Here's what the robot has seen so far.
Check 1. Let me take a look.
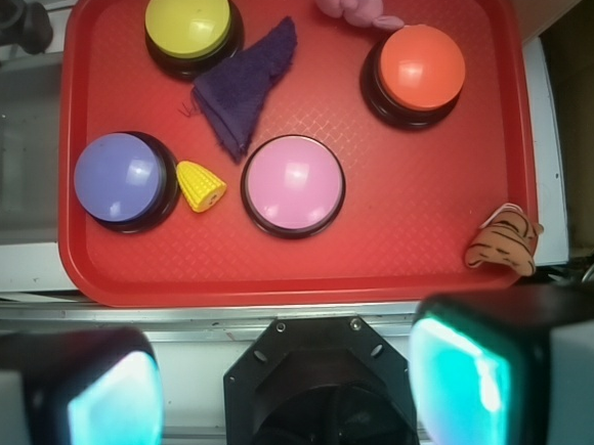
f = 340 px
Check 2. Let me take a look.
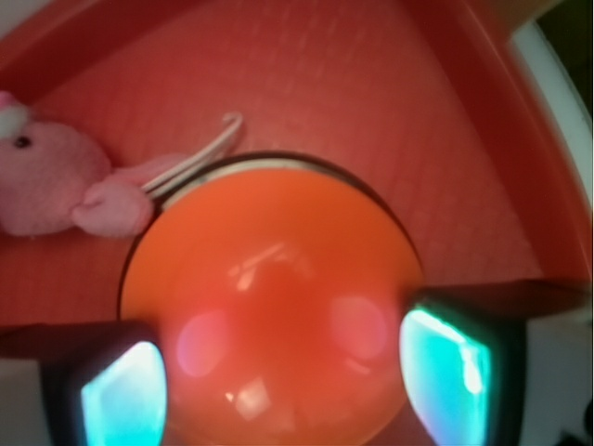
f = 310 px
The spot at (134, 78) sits 0.096 metres from the camera.
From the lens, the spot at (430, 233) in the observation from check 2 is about 0.104 metres away.
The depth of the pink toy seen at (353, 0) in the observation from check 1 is 0.268 metres.
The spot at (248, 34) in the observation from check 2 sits 0.099 metres from the camera.
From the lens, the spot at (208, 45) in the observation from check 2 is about 0.098 metres away.
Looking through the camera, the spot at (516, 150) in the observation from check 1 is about 0.289 metres away.
